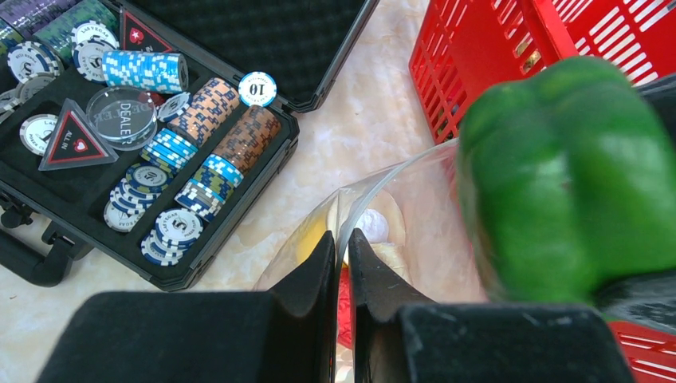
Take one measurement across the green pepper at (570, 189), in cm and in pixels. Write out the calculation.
Real size ≈ 6.1 cm
Opposite edges: (535, 75), (600, 287)
Apparent size = √((600 - 535)² + (287 - 75)²) = 222 px
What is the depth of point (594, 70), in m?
0.09
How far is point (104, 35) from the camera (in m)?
0.35
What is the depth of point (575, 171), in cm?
8.1
